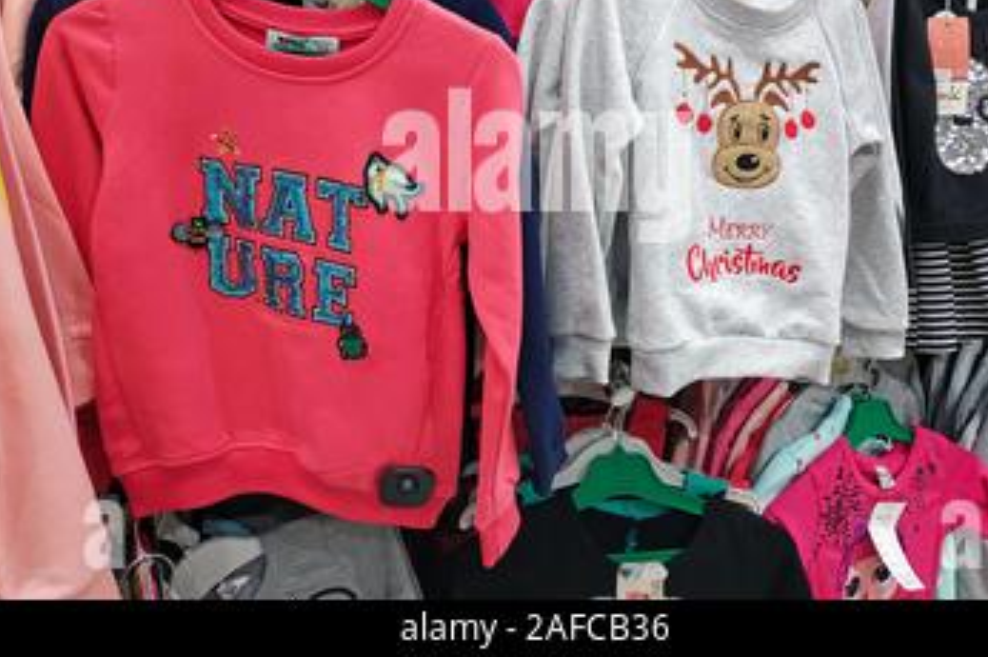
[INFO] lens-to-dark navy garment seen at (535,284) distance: 116.8cm
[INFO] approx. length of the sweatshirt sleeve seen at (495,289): 37.3cm
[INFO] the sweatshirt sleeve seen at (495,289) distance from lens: 113.9cm
